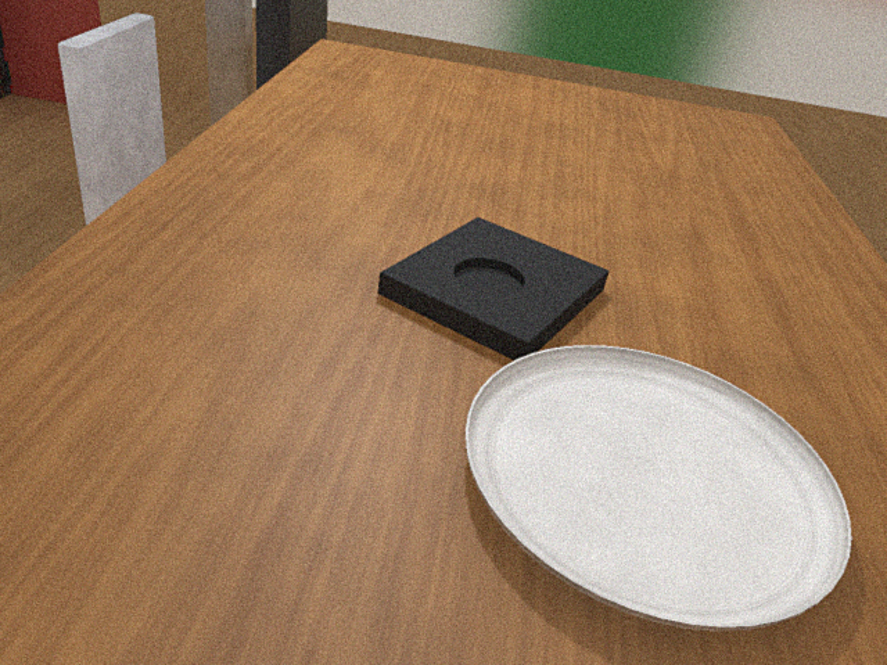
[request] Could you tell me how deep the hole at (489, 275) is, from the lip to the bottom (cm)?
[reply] 0.7 centimetres.
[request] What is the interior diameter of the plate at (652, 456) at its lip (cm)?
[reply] 16.7 centimetres.
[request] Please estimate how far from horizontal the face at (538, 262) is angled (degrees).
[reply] 0°.
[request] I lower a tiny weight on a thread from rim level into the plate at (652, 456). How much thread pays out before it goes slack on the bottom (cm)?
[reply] 1.1 centimetres.
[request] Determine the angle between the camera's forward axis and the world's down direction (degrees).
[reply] 56°.
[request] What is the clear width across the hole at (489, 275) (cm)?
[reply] 4.4 centimetres.
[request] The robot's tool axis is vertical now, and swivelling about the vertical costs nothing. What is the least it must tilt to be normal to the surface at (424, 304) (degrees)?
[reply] 90°.
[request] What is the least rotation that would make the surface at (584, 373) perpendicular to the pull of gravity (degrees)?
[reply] 16°.
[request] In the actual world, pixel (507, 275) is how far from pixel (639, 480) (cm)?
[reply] 17.1 centimetres.
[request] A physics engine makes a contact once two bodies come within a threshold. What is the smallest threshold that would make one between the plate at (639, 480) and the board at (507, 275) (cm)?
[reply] 0.8 centimetres.
